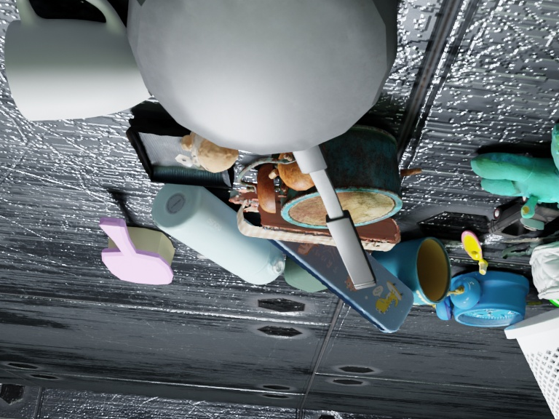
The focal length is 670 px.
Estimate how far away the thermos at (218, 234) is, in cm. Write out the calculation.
Edge pixels: (158, 192), (279, 276)
Real span across the line of sight ~ 17.9 cm
Span in the image = sqrt((279 - 158)**2 + (276 - 192)**2) = 147 px
Depth = focal length * real span / span in the image = 670 * 17.9 / 147 = 81.6 cm
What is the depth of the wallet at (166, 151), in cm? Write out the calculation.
Edge pixels: (126, 130), (231, 186)
Real span across the line of sight ~ 11.6 cm
Span in the image = sqrt((231 - 126)**2 + (186 - 130)**2) = 119 px
Depth = focal length * real span / span in the image = 670 * 11.6 / 119 = 65.3 cm
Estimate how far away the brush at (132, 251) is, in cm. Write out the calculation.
Edge pixels: (101, 252), (174, 252)
Real span across the line of sight ~ 9.7 cm
Span in the image = 174 - 101 = 73 px
Depth = focal length * real span / span in the image = 670 * 9.7 / 73 = 89.0 cm
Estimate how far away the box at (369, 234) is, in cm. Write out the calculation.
Edge pixels: (237, 211), (396, 243)
Real span across the line of sight ~ 17.4 cm
Span in the image = sqrt((396 - 237)**2 + (243 - 211)**2) = 162 px
Depth = focal length * real span / span in the image = 670 * 17.4 / 162 = 72.0 cm
